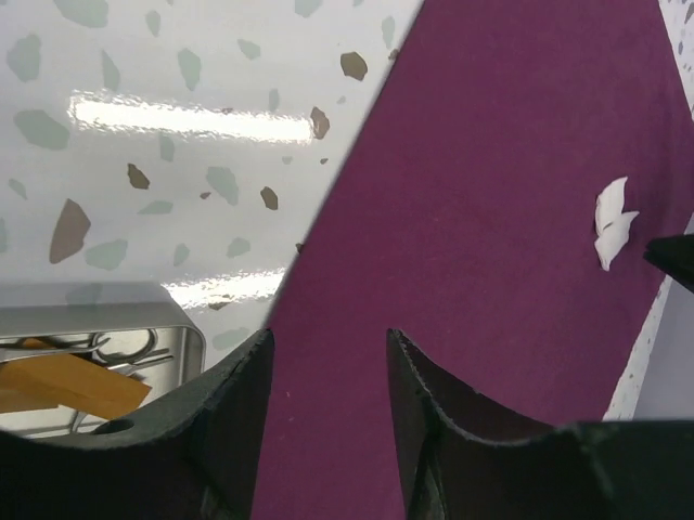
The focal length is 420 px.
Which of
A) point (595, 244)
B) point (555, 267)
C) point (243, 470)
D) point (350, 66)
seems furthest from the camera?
point (595, 244)

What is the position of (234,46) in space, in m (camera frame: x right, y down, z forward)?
(-0.056, -0.102, 0.197)

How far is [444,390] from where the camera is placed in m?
0.09

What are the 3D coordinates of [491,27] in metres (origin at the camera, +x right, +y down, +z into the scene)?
(0.095, -0.163, 0.290)

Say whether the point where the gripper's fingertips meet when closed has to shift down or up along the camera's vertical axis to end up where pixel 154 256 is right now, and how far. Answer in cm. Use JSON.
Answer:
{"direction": "up", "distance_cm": 2.8}

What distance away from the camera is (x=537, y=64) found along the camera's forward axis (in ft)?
1.08

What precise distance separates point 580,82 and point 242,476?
41.6 cm

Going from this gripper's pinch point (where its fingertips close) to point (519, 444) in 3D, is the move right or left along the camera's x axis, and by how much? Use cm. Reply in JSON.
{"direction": "right", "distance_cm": 2.5}

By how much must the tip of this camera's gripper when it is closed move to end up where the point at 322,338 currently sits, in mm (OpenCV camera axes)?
(-12, 24, 123)

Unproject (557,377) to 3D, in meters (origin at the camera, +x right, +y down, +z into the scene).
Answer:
(0.243, 0.136, 0.501)

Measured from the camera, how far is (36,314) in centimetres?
17.4

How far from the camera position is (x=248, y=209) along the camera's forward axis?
0.22 m

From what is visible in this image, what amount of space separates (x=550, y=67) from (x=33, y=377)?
396 millimetres

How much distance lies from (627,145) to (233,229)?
1.470 ft

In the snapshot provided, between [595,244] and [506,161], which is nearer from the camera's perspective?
[506,161]

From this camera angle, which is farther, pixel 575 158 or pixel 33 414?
pixel 575 158

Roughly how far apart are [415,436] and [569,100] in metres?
0.38

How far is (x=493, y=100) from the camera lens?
1.020 ft

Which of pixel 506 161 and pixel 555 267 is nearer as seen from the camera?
pixel 506 161

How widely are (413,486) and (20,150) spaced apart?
0.600 feet

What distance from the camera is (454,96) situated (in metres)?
0.29

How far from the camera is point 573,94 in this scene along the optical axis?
37.1 cm

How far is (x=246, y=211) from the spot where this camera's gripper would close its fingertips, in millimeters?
102

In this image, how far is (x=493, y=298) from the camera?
14.82 inches

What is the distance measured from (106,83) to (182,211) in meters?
0.06

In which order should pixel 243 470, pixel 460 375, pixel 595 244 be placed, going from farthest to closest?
pixel 595 244 > pixel 460 375 > pixel 243 470

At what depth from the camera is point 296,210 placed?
23.9 cm
